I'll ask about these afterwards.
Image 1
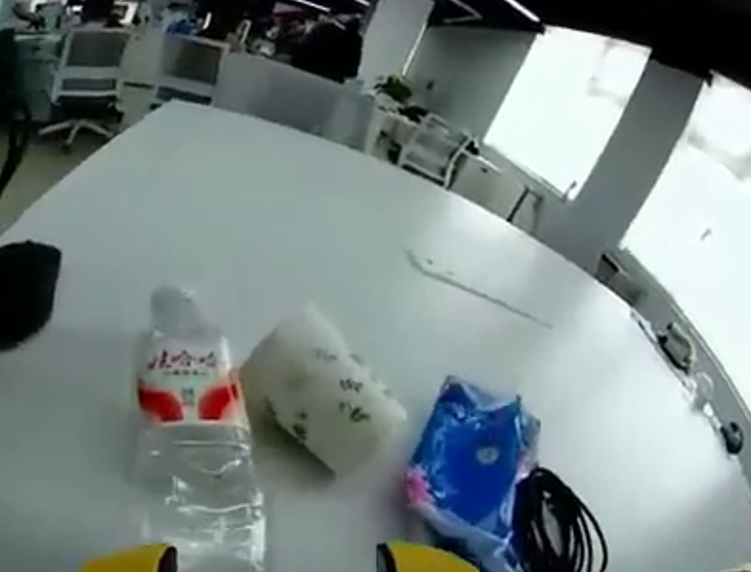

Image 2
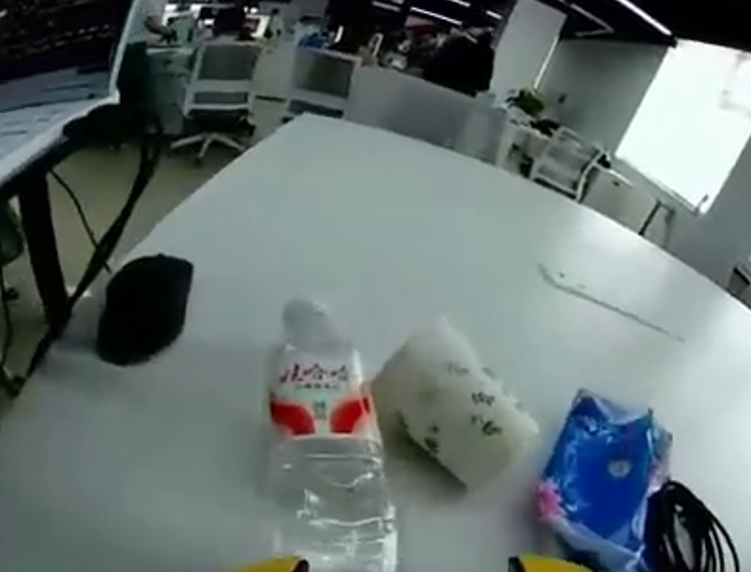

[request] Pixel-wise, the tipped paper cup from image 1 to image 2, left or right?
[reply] Right.
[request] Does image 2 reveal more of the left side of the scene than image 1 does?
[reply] Yes.
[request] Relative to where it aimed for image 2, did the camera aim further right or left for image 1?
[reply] Right.
